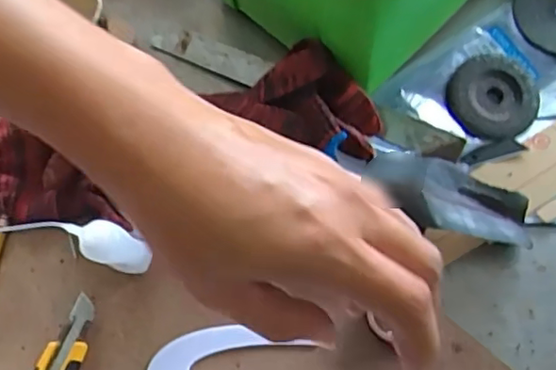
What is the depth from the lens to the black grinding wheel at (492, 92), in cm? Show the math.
Opposite edges: (444, 97), (540, 97)
Real size across the view: about 8.1 cm
Size in pixels = 540 - 444 = 96 px
Focal length: about 610 px
Distance = focal length * real size / size in pixels = 610 * 8.1 / 96 = 51.5 cm
